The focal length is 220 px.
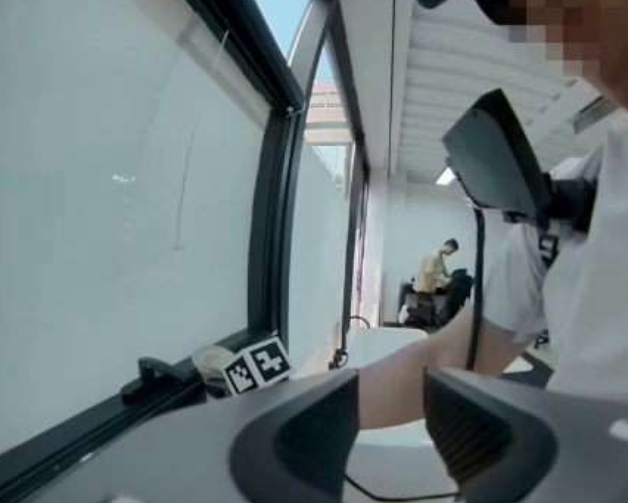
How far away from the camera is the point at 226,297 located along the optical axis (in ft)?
1.724

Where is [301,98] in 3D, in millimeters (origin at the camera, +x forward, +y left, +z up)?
(607, 57, 454)

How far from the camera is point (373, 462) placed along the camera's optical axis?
523mm

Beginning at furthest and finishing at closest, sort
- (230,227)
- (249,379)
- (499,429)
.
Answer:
1. (230,227)
2. (249,379)
3. (499,429)

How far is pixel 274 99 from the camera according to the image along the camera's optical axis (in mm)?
568

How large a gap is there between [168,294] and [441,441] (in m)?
0.437

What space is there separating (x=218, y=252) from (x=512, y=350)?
565mm

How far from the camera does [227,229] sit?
1.724 feet

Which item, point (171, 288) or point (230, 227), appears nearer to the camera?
point (171, 288)

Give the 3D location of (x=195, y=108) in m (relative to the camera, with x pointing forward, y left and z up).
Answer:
(0.382, 0.236, 0.266)

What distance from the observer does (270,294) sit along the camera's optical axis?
24.34 inches

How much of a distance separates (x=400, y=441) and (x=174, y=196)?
2.774 ft

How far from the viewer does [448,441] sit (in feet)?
0.227

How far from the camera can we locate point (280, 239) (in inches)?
24.64

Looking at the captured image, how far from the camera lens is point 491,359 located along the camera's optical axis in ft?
0.676

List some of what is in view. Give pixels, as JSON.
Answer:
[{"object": "distant person", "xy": [434, 275]}]

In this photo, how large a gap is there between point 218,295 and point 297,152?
1.467 feet

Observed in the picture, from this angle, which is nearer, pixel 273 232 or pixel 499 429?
pixel 499 429
